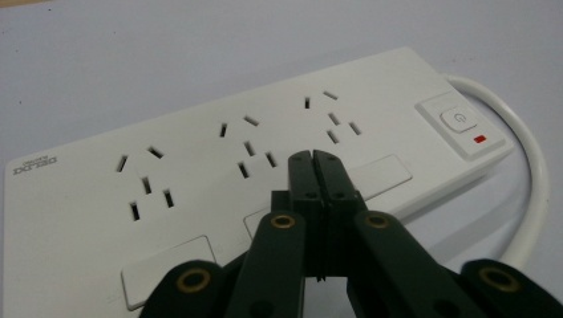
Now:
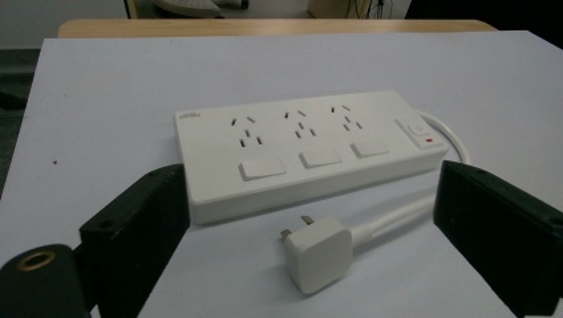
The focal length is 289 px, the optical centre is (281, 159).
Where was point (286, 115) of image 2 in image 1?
[222, 131]
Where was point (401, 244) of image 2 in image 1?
out of view
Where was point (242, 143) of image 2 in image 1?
[135, 212]
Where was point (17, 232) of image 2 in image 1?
out of view
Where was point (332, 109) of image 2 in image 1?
[306, 101]
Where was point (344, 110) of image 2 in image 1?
[327, 101]
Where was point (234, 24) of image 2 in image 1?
out of view
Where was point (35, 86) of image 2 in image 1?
out of view
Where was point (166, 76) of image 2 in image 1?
[37, 73]
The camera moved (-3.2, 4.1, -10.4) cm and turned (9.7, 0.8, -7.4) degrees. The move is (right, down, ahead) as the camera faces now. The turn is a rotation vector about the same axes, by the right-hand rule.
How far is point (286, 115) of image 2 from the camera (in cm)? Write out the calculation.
Match in image 1: (222, 131)
Lens distortion: small
Without the rotation = (222, 131) rotated by (-9.7, -0.8, 7.4) degrees = (219, 172)
Shift in x = 219 - 286 = -67 px
Pixels from centre = 219 - 281 = -62 px
Depth = (focal length · move right - pixels from centre · move ahead) / shift = (289 · (-3.2) - (-62) · (-10.4)) / (-67) = (-924.8 - 644.8) / (-67) = -1569.6 / (-67) = 23.4 cm
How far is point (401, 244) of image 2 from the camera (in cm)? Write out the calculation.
Match in image 1: out of view, so can't triangulate
Depth by eye ≈ 20.0 cm
